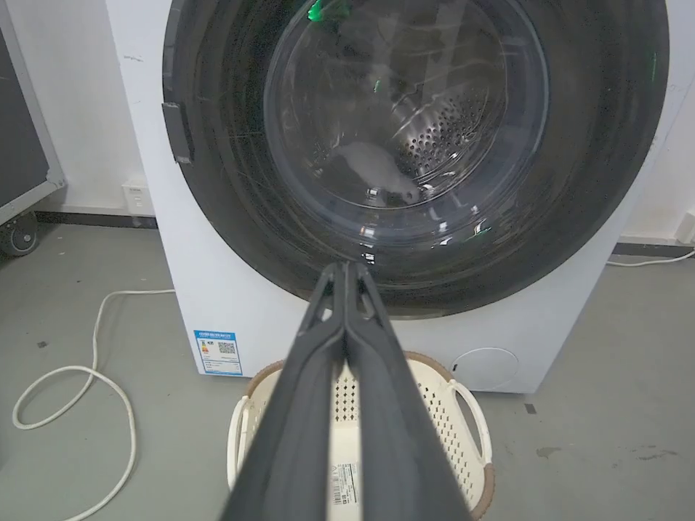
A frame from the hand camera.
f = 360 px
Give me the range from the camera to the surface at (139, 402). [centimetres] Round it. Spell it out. sixty-three centimetres
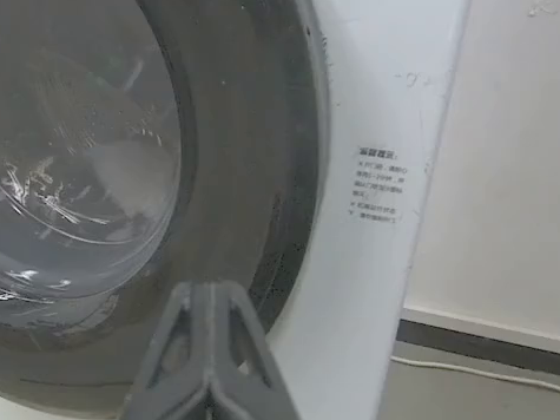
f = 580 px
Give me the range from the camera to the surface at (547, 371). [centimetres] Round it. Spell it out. ninety-six centimetres
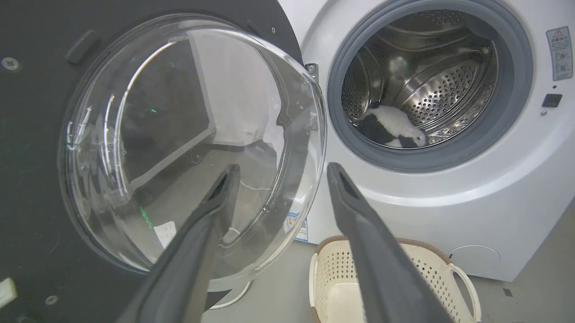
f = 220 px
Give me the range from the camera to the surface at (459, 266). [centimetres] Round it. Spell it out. fifty-three centimetres
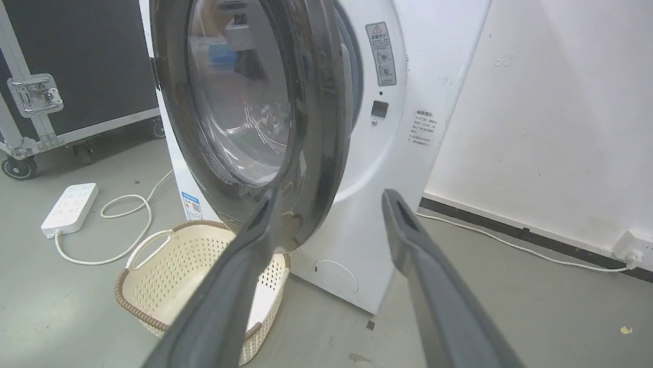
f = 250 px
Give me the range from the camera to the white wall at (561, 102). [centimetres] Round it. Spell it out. sixty-five centimetres
